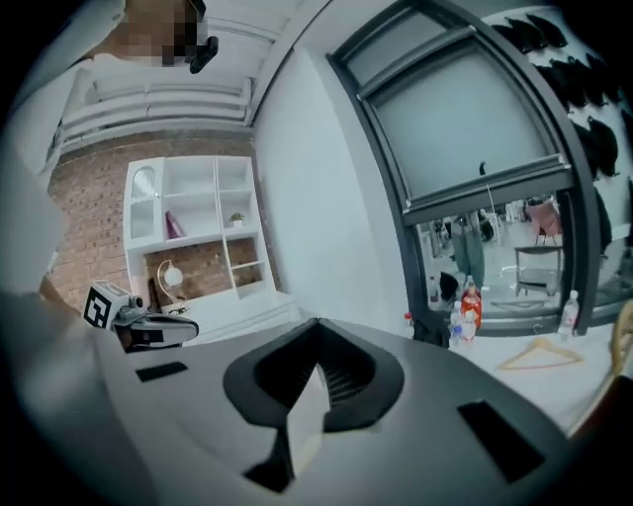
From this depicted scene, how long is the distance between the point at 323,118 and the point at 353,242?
68.0 centimetres

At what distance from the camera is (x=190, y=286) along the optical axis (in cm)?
98.6

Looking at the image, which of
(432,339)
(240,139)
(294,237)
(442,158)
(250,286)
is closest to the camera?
(432,339)

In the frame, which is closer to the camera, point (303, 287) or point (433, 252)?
point (433, 252)

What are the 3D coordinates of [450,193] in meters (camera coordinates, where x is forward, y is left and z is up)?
(0.524, -0.578, 0.243)

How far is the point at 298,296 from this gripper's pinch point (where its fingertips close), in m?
1.15

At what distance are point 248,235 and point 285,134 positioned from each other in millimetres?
863

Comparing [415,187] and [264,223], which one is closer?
[415,187]

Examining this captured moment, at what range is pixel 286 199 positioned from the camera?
1070 millimetres

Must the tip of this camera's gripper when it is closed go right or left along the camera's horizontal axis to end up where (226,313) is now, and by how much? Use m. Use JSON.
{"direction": "left", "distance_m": 0.549}

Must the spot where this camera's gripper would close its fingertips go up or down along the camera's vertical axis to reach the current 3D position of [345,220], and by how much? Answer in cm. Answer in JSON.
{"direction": "up", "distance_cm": 17.7}

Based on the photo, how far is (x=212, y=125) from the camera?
1131mm

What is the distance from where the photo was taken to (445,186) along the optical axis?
0.57 metres

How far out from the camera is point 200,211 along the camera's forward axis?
1039 millimetres

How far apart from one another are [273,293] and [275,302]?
240 millimetres

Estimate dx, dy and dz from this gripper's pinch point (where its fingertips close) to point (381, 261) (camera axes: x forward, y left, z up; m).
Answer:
(0.496, -0.259, -0.006)

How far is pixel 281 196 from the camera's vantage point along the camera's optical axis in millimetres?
1126

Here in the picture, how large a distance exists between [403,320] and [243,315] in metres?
0.83

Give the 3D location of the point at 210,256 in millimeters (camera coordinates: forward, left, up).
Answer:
(1123, 967, -79)

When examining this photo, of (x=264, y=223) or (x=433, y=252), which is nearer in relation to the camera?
(x=433, y=252)

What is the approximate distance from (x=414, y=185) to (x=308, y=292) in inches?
37.75

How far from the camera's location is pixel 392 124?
0.68 metres

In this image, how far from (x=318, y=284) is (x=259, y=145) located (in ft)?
5.00

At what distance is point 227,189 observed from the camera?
3.916 ft

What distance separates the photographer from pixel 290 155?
943 mm

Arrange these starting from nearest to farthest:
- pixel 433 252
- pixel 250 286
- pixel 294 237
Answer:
pixel 433 252
pixel 294 237
pixel 250 286

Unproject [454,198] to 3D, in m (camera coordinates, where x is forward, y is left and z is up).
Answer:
(0.518, -0.594, 0.220)
